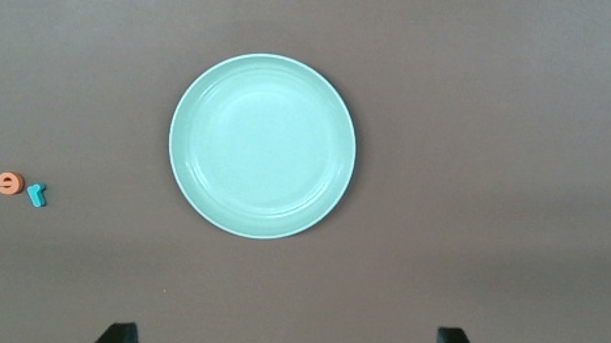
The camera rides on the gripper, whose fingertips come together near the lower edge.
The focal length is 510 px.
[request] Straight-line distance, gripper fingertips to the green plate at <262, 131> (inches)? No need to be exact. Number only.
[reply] 16
